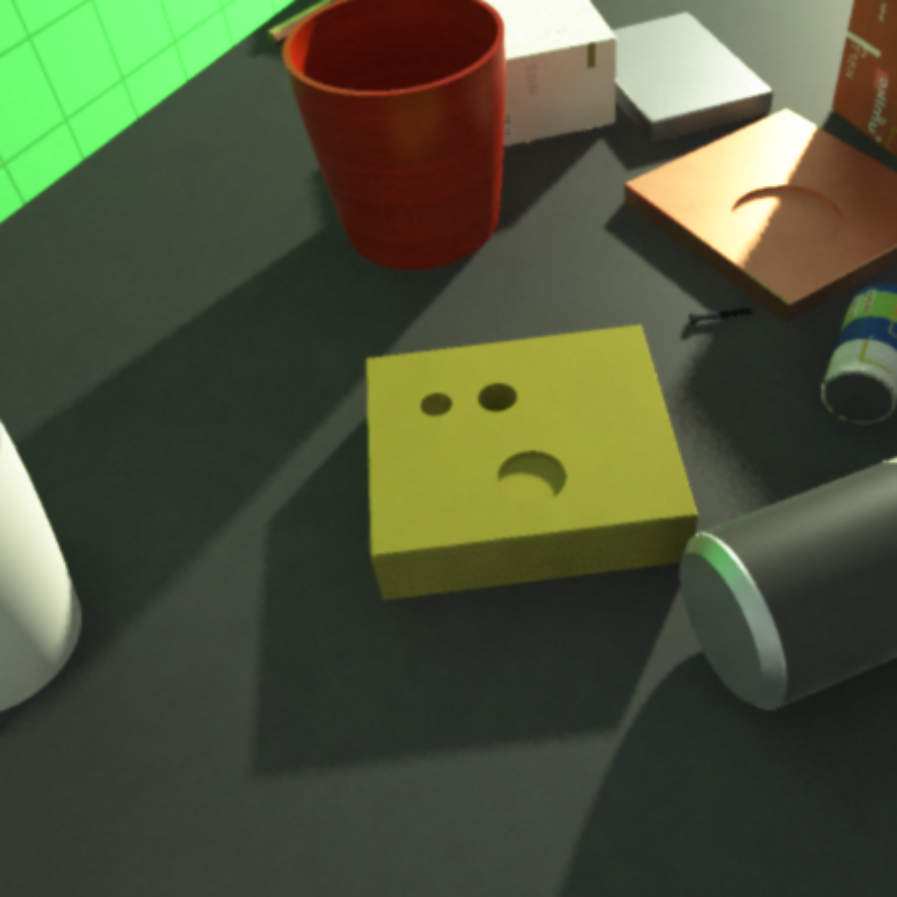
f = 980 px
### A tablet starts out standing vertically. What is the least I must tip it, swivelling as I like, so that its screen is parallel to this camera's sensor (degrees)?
48 deg

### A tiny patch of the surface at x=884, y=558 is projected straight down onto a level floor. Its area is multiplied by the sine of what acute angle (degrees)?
65 deg

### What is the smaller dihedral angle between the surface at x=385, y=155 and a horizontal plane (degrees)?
85 deg

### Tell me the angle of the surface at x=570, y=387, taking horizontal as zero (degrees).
0 deg

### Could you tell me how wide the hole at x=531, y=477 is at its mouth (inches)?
0.9 inches

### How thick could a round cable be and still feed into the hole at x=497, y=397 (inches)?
0.6 inches

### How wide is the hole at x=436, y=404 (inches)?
0.4 inches

